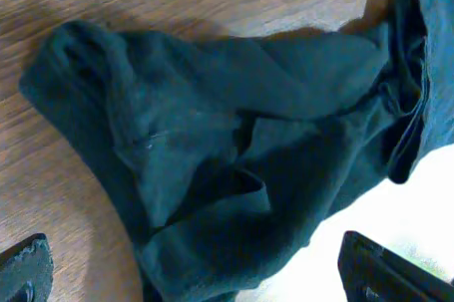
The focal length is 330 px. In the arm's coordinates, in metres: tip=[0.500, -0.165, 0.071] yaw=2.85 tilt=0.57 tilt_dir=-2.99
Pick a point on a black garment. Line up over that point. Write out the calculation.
Black garment: at (234, 134)
Spot straight below the gripper: (128, 183)
Gap right in the picture ≈ 0.060 m
Gap up in the picture ≈ 0.017 m
Picture right, in the arm's axes = (cos(yaw), sin(yaw)) = (cos(2.85), sin(2.85)) = (-0.958, 0.287)
Picture up, in the arm's axes = (-sin(yaw), cos(yaw)) = (-0.287, -0.958)
Move = gap right × picture right + gap up × picture up = 0.060 × (-0.958, 0.287) + 0.017 × (-0.287, -0.958) = (-0.062, 0.001) m
Goal = tip + move = (0.500, -0.165) + (-0.062, 0.001) = (0.438, -0.164) m
Length of the move = √((-0.062)² + 0.001²) = 0.062 m
Lined up before moving (within 0.02 m)? 0.062 ≥ 0.02, so no
